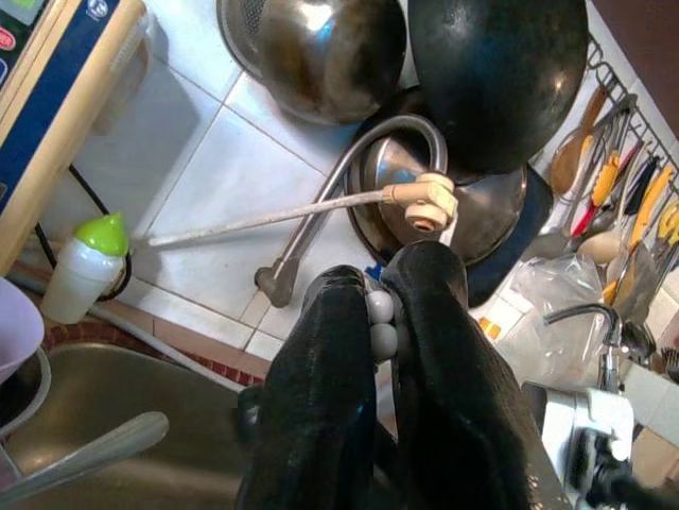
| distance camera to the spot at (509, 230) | 610 millimeters |
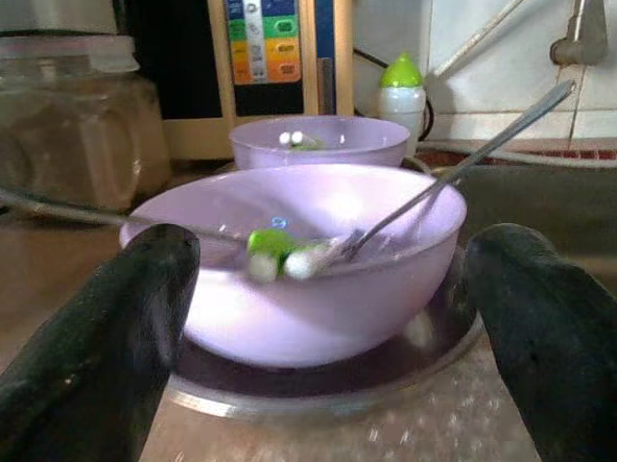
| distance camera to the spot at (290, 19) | 382 millimeters |
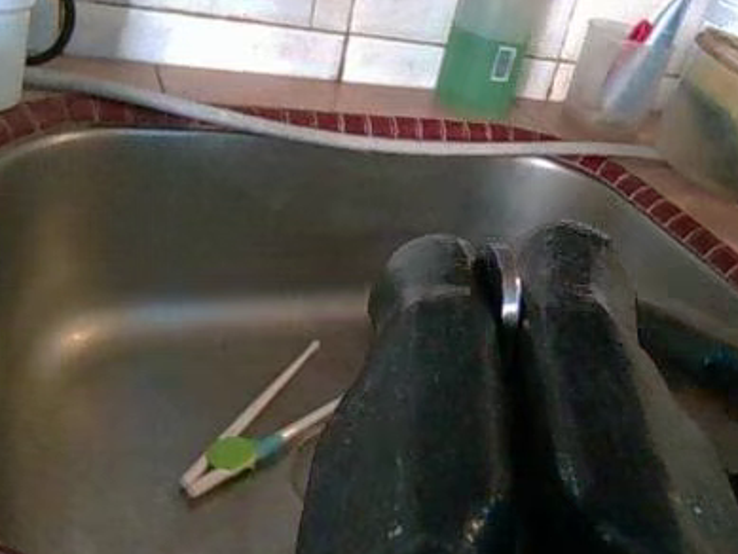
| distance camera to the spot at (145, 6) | 487 millimeters |
